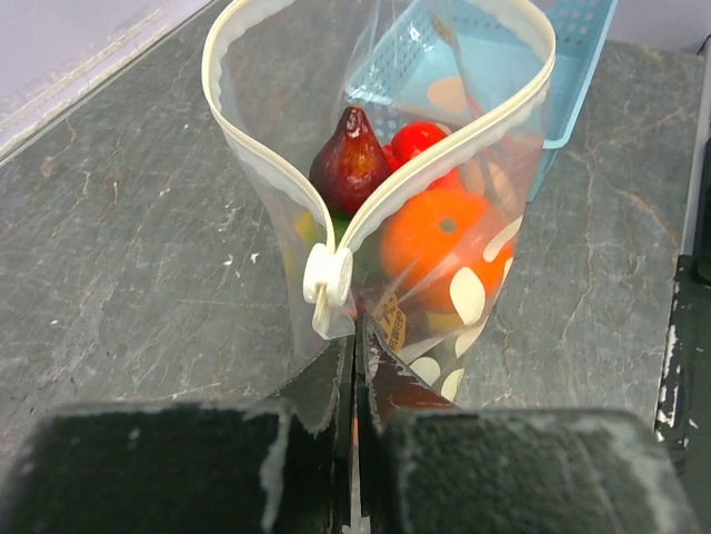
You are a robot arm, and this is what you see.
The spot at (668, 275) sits 37 centimeters from the camera.
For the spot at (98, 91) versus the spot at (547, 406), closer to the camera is the spot at (547, 406).
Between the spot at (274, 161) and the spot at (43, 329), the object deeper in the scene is the spot at (43, 329).
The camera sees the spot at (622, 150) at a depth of 46 centimeters.
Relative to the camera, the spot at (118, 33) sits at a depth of 62 centimeters.
